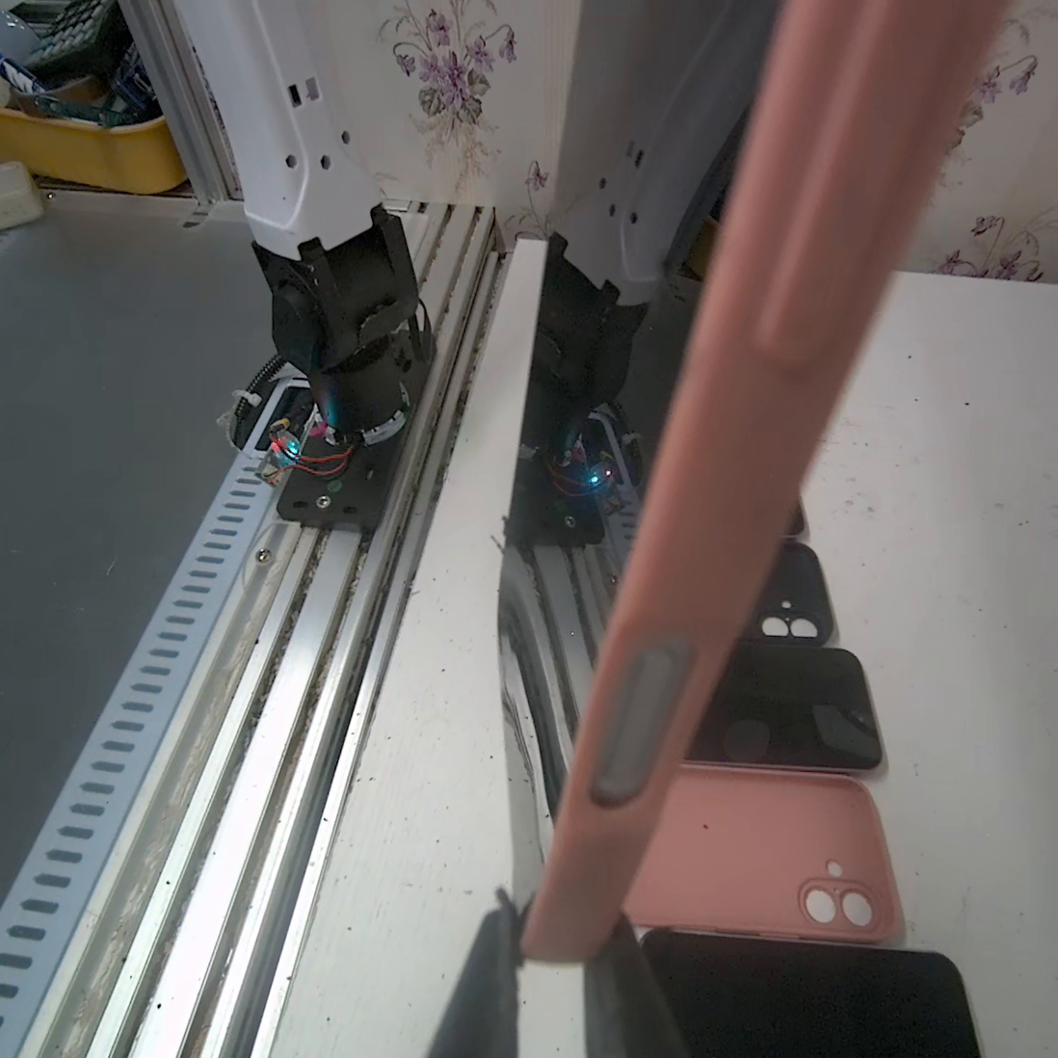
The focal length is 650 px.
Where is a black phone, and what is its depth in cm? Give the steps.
Location: (788, 716)
Edge pixels: (784, 768), (794, 647)
Size in the image = √((794 - 784)² + (768 - 647)²) = 121 px
True size ≈ 6.8 cm
Depth = focal length × true size / size in the image = 650 × 6.8 / 121 = 36.5 cm
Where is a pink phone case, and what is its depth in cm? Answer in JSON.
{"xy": [769, 849], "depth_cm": 33.1}
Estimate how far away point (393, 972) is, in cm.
30.4
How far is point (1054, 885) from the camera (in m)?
0.325
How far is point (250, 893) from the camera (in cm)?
32.4
